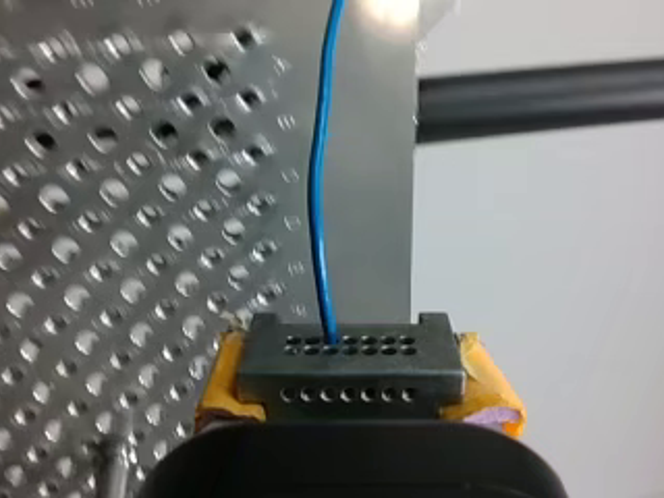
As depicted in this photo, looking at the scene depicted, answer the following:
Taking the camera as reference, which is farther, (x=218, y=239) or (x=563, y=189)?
(x=563, y=189)

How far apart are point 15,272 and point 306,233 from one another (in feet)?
0.351

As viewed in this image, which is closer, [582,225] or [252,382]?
[252,382]

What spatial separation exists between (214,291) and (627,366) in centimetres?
119.1

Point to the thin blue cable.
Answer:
(314,208)

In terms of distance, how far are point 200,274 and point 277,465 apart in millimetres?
176

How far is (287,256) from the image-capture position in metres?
0.249

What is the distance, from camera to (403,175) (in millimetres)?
246

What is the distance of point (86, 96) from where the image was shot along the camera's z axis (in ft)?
0.692

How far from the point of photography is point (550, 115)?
28.1 cm

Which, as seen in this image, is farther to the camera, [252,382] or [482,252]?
[482,252]

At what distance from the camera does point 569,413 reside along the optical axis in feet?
4.114

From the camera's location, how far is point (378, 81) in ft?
0.754

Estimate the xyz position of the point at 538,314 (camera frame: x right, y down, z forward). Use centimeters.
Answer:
(37.5, 11.9, 112.9)

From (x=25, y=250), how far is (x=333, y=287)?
116 millimetres

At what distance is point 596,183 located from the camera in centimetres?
101.4

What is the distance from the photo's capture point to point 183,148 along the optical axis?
0.224 metres

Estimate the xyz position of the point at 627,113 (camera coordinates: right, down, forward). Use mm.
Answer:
(136, -62, 289)
